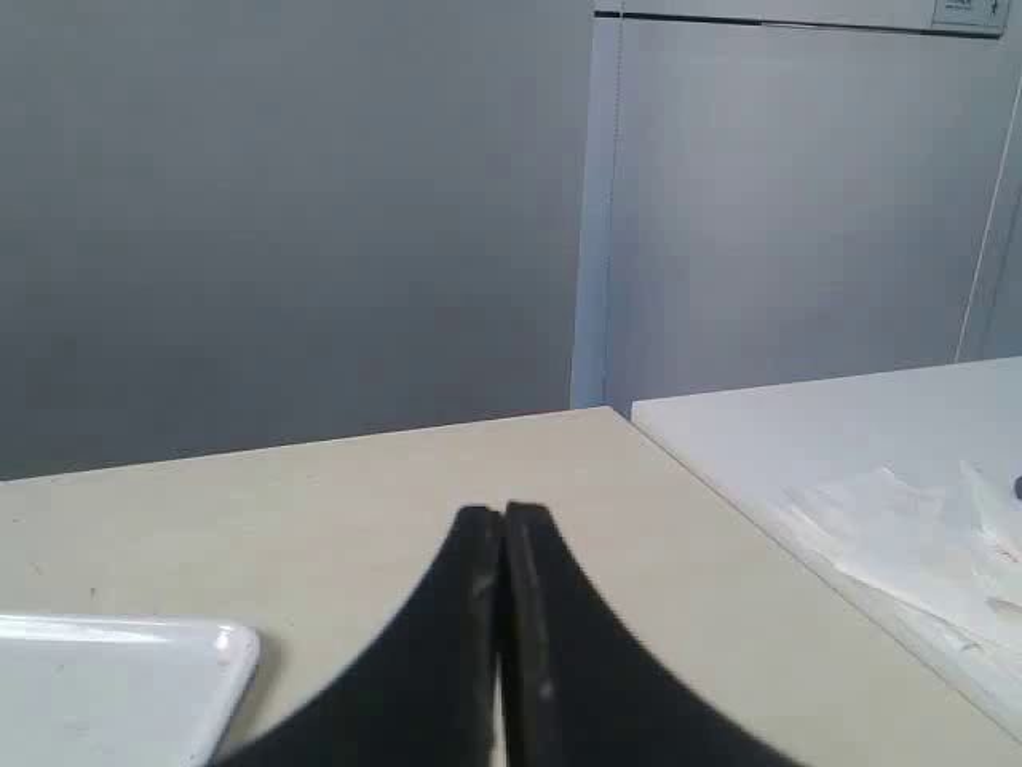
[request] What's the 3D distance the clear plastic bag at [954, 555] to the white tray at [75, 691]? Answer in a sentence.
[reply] The distance is about 20.7 in.
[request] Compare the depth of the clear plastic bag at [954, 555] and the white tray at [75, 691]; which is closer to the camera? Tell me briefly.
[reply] Looks like the white tray.
